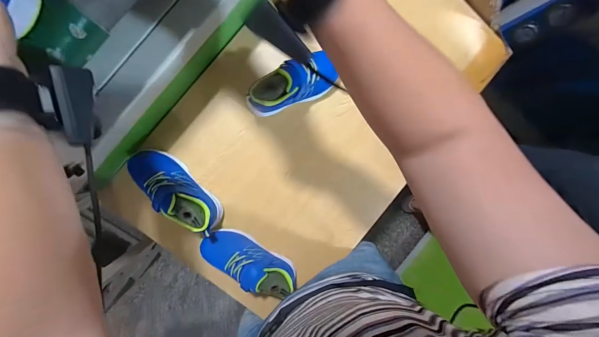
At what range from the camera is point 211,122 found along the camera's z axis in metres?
0.564

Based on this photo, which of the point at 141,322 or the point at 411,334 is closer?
the point at 411,334

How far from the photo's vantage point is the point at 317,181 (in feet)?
1.968

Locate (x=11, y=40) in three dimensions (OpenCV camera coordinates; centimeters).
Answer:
(-23.4, -10.4, 22.7)

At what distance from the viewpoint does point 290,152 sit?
0.588 metres

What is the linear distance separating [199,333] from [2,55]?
144.6 cm

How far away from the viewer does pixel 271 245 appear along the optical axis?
584 millimetres

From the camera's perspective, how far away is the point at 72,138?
255mm

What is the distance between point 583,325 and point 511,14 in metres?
1.142

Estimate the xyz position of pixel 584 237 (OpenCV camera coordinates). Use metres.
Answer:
(0.205, 0.049, 0.201)

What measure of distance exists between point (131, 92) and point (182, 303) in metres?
1.192

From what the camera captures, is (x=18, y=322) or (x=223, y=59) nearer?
(x=18, y=322)

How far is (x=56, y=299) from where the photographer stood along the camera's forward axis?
21.1 centimetres

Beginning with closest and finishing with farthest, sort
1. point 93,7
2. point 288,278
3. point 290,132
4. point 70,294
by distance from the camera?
point 70,294 → point 93,7 → point 288,278 → point 290,132

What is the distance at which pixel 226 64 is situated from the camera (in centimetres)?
55.7

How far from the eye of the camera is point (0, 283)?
0.190 metres

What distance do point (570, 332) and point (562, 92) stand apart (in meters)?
1.370

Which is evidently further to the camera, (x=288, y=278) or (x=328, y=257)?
(x=328, y=257)

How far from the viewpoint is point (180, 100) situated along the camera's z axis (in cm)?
54.8

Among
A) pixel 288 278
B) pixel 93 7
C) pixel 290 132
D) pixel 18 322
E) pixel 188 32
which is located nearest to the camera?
pixel 18 322

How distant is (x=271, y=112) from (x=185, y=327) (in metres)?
1.249

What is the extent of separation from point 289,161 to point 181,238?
0.861 ft

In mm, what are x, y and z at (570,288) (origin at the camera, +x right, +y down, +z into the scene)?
(161, 71, 166)
